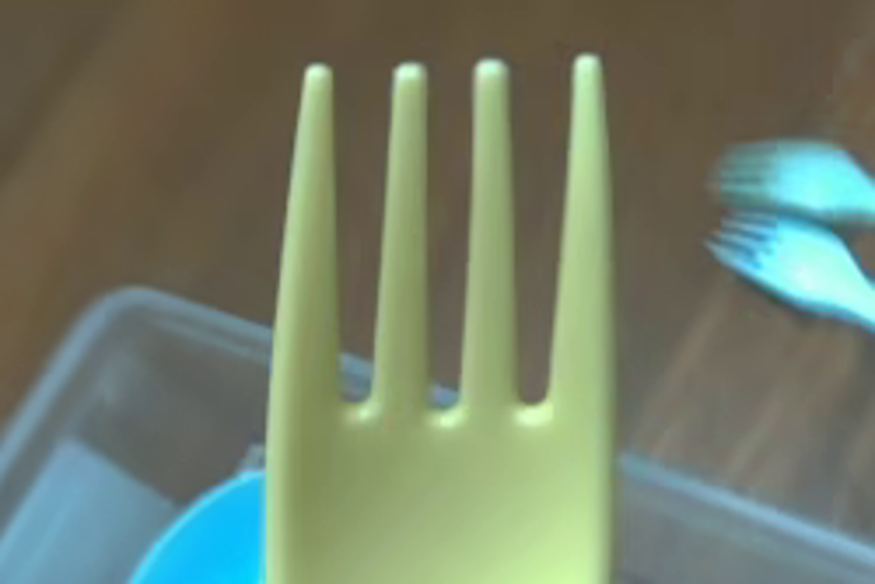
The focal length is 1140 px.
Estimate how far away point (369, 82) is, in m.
0.508
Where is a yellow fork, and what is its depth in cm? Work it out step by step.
Position in the image: (435, 543)
Endpoints: (267, 561), (610, 561)
Apparent span = 610 - 267 = 343 px
True span ≈ 2.7 cm
Depth = focal length * true span / apparent span = 1140 * 2.7 / 343 = 9.0 cm
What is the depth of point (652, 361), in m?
0.400
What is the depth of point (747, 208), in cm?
40.8
